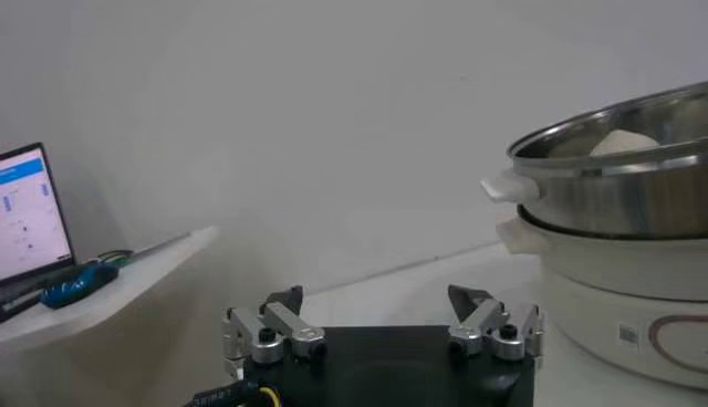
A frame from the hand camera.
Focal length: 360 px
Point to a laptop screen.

(24, 209)

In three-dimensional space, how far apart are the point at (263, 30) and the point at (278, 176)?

roughly 26.7 centimeters

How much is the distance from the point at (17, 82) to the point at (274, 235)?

roughly 58.7 centimeters

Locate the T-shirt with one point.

The camera can't see the T-shirt from here.

